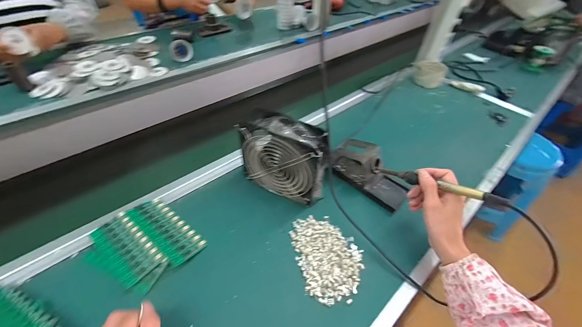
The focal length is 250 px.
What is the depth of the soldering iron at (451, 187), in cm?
39.7
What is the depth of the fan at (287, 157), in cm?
45.2
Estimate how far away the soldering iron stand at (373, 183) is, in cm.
50.6
